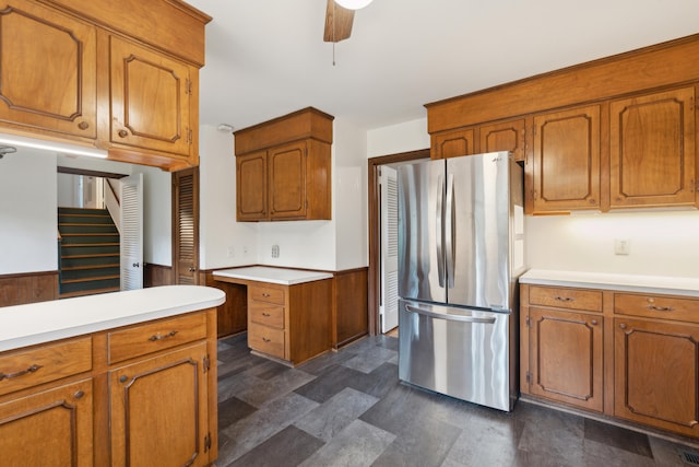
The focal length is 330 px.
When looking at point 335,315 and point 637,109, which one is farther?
point 335,315

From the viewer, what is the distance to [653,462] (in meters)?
1.81

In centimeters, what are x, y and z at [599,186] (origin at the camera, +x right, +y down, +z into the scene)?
(178, -34, 234)

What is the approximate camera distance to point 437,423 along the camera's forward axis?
220 centimetres

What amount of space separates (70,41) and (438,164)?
220 centimetres

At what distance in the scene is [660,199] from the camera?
2154 millimetres

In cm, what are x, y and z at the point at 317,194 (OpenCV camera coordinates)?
(-33, -41, 338)

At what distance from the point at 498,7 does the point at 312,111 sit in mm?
1890

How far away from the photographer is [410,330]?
2680 mm

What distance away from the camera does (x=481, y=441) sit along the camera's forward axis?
201cm

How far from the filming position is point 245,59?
2.29 meters

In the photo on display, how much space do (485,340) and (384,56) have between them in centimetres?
210

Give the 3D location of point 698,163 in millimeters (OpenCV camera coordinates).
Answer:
(2185, -438, 2053)

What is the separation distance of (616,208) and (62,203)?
30.9ft

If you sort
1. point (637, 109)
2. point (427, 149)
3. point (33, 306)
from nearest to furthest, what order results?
point (33, 306)
point (637, 109)
point (427, 149)

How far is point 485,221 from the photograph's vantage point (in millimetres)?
2314

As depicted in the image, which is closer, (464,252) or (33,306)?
(33,306)

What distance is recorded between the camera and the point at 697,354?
1.89 m

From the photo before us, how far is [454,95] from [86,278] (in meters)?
5.95

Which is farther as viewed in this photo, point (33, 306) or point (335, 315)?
point (335, 315)

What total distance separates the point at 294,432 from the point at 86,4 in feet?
8.21

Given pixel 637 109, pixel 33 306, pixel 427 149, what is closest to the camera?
pixel 33 306

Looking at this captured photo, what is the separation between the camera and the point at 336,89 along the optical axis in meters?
2.77
